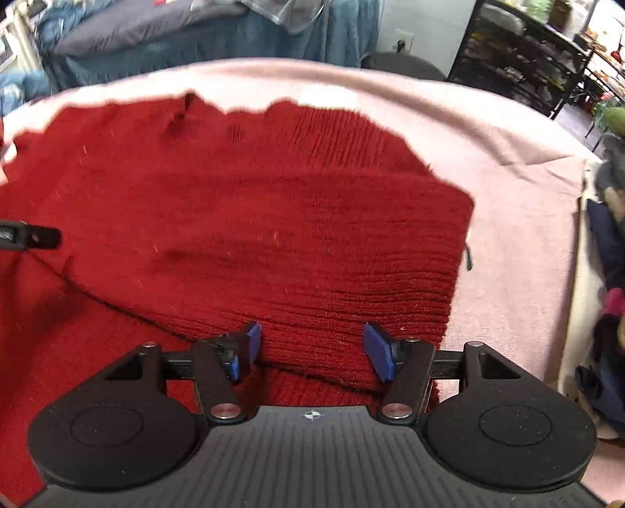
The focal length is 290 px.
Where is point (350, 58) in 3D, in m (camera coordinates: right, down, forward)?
(0.116, -0.597, 0.742)

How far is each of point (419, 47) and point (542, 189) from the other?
116.8cm

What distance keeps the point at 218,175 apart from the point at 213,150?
0.054 metres

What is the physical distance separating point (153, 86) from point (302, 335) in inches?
18.06

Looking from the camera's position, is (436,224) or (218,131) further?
(218,131)

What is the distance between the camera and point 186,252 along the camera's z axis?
0.193 metres

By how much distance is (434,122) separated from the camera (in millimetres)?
277

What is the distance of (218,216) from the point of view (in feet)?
0.675

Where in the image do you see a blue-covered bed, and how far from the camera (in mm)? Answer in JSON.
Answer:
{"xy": [175, 35], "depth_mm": 631}

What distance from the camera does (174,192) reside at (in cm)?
23.1

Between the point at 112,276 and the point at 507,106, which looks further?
the point at 507,106

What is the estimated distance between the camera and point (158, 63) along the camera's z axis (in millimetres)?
755

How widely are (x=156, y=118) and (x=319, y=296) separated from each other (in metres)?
0.296

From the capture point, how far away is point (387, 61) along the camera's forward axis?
848 mm

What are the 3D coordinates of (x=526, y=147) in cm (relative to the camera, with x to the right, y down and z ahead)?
(22.1, -11.2, 22.9)

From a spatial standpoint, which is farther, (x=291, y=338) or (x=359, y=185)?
(x=359, y=185)

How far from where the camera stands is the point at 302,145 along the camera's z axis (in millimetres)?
243

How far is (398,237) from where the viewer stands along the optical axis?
0.180 m
